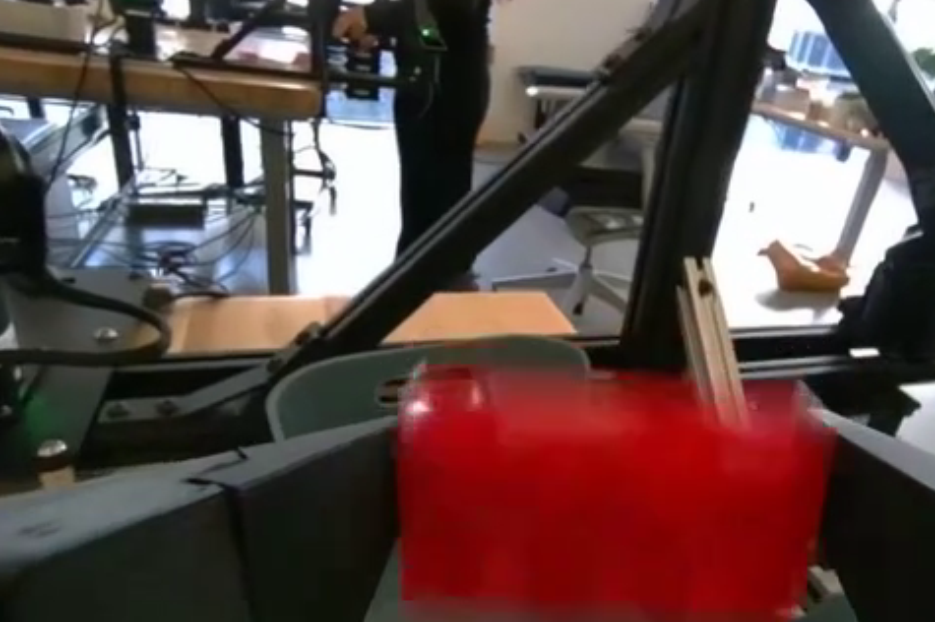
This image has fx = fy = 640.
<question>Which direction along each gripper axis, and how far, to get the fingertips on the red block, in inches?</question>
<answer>The red block is 0.1in to the left, 0.0in down and 0.8in back.</answer>
